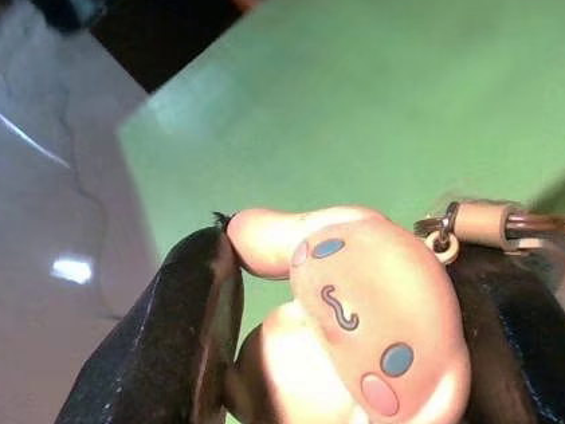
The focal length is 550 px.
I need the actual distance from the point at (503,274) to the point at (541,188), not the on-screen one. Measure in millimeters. 273 mm
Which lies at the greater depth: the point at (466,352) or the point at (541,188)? The point at (541,188)
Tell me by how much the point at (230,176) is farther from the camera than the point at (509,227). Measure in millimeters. 401 mm
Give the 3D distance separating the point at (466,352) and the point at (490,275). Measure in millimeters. 11 mm
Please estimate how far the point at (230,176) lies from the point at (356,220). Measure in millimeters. 408 mm
